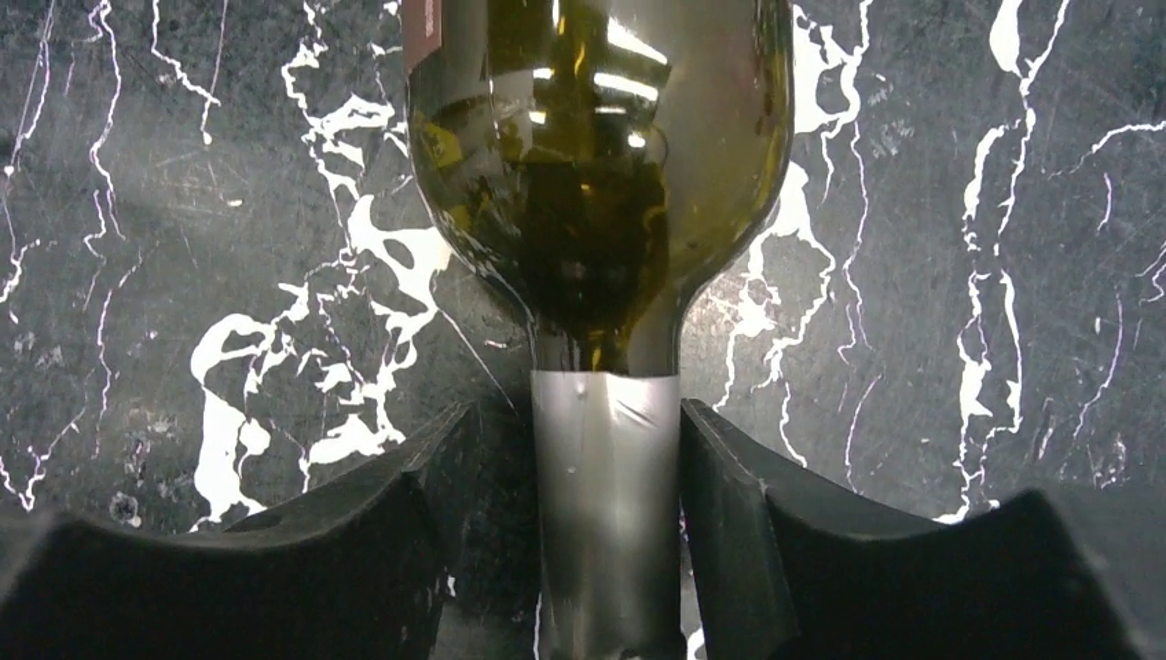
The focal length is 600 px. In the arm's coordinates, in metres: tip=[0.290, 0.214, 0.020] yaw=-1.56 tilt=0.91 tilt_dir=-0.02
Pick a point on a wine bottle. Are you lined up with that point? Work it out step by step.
Wine bottle: at (601, 109)
Going straight down, the gripper lands at: (576, 412)
Gap right in the picture ~ 0.003 m
Gap up in the picture ~ 0.053 m
Picture right, in the arm's axes = (cos(yaw), sin(yaw)) = (cos(-1.56), sin(-1.56)) = (0.011, -1.000)
Picture up, in the arm's axes = (-sin(yaw), cos(yaw)) = (1.000, 0.011)
Move = gap right * picture right + gap up * picture up = 0.003 * (0.011, -1.000) + 0.053 * (1.000, 0.011) = (0.053, -0.002) m
Goal = tip + move = (0.290, 0.214) + (0.053, -0.002) = (0.343, 0.212) m
Distance to move = sqrt(0.053**2 + (-0.002)**2) = 0.053 m
Lined up (within 0.02 m)? 0.053 >= 0.02, so no
